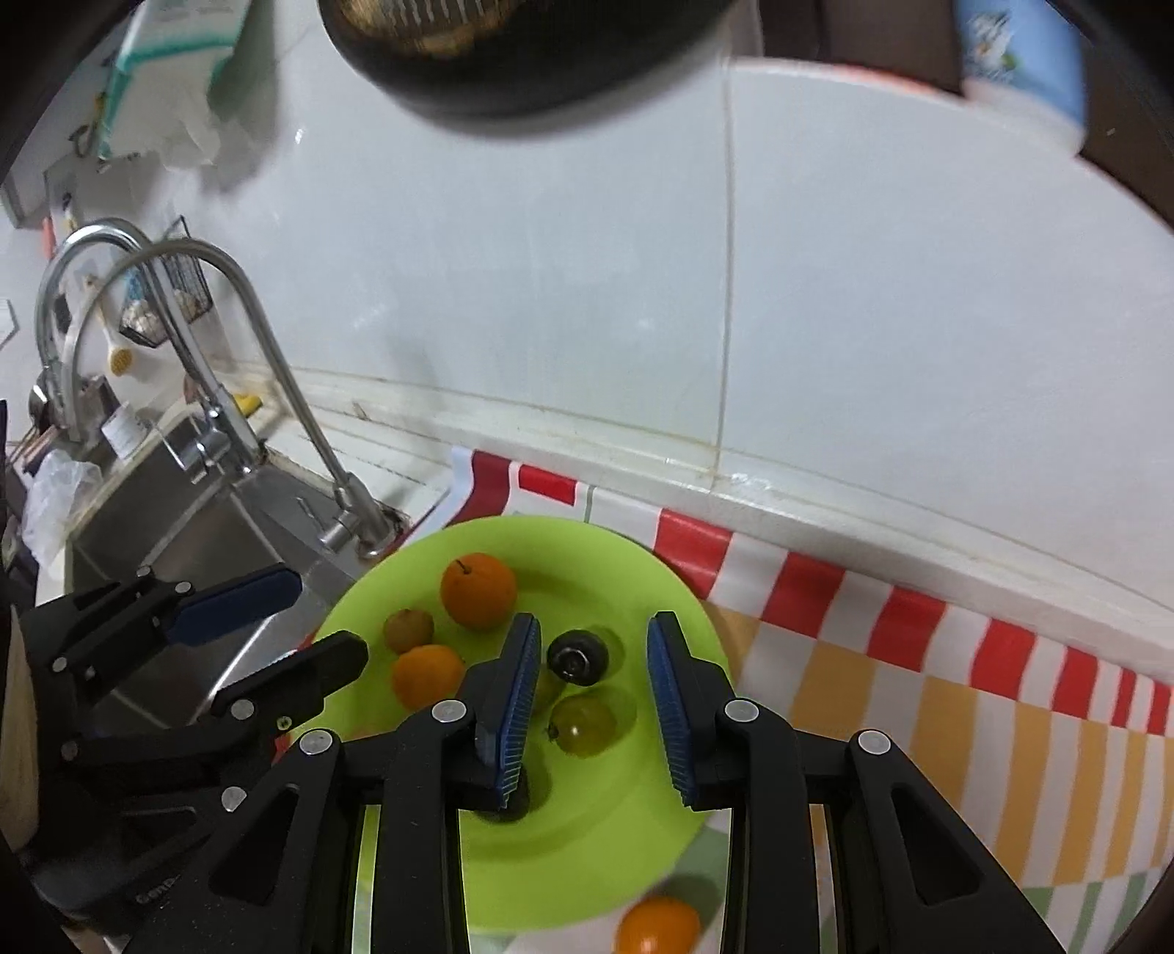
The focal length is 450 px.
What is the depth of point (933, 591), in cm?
19.0
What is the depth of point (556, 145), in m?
0.148
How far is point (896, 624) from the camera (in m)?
0.197
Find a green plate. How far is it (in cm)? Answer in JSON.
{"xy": [613, 826], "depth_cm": 14.9}
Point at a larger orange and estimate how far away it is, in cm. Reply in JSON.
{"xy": [478, 588], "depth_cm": 21.3}
